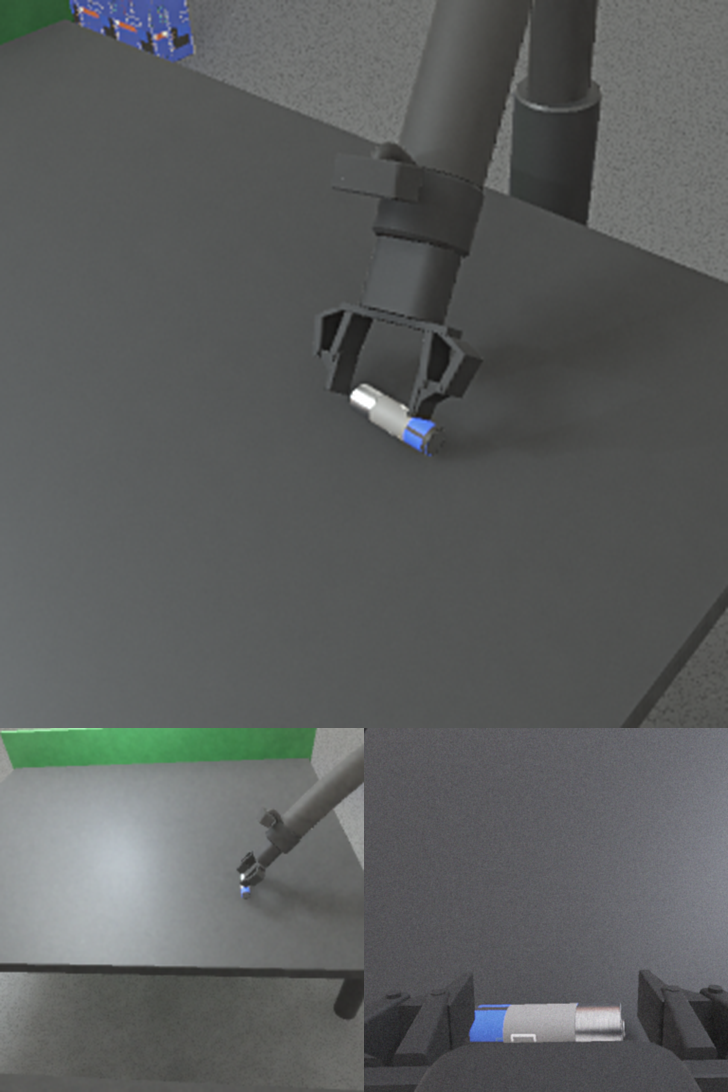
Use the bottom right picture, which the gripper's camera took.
**The battery located at column 547, row 1023 vs the point at column 497, row 885, which is nearer the lens?
(A) the battery located at column 547, row 1023 (B) the point at column 497, row 885**
(A) the battery located at column 547, row 1023

**Work out how far the point at column 657, row 962 is from the battery located at column 547, row 1023.
(A) 0.62m (B) 0.13m (C) 0.06m (D) 0.29m**
(C) 0.06m

**Which of these two is further from the camera: the point at column 707, row 898, the point at column 598, row 825?
(A) the point at column 598, row 825 (B) the point at column 707, row 898**
(A) the point at column 598, row 825

**What depth does the camera see the point at column 562, row 857 at?
(A) 0.21m (B) 0.31m**
(A) 0.21m

**How far from the camera would you say the point at column 546, row 754 is?
(A) 0.16m (B) 0.46m (C) 0.10m (D) 0.27m**
(D) 0.27m

**How far do you reckon the point at column 497, row 885 is from the point at column 562, row 857?
(A) 0.05m (B) 0.07m (C) 0.12m (D) 0.03m**
(A) 0.05m

